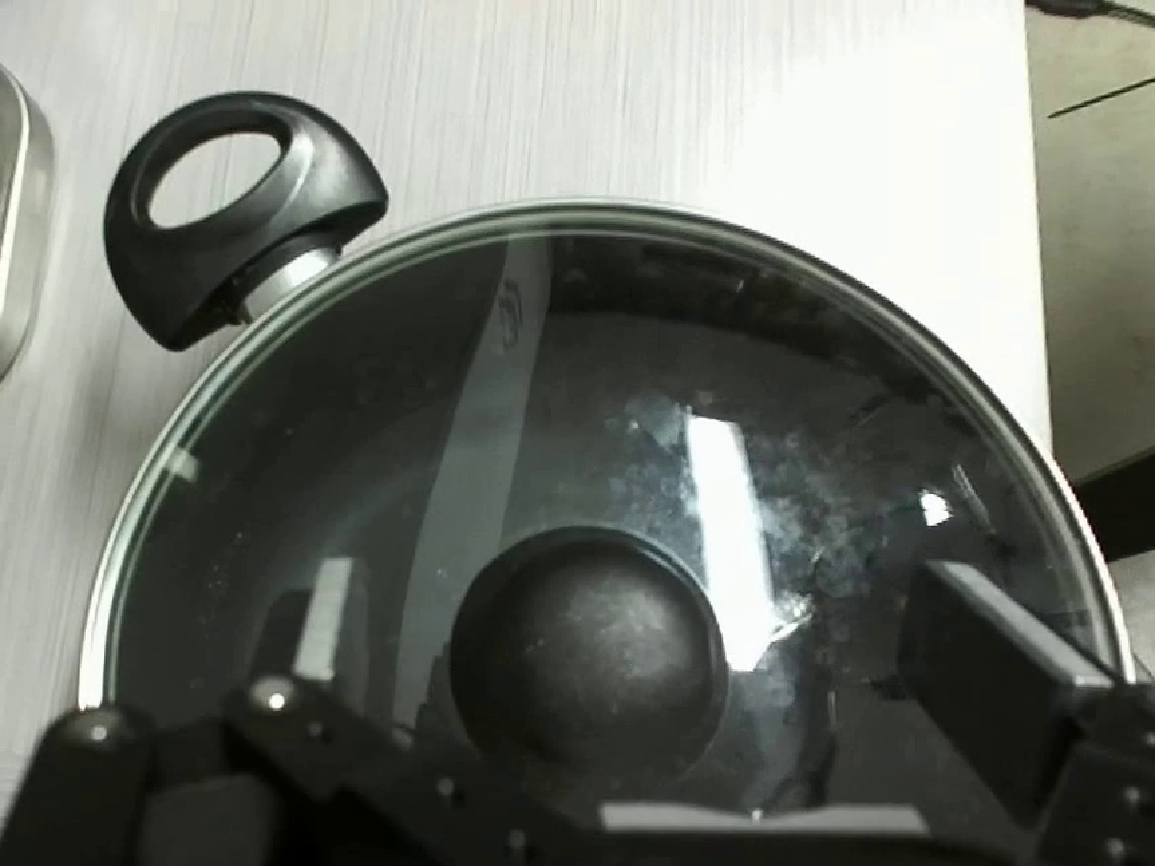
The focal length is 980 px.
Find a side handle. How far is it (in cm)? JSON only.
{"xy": [217, 261], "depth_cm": 27.9}
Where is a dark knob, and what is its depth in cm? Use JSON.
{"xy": [586, 656], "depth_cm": 21.1}
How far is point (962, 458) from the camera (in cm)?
25.0
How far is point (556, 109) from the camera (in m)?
0.41
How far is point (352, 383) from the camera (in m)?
0.29
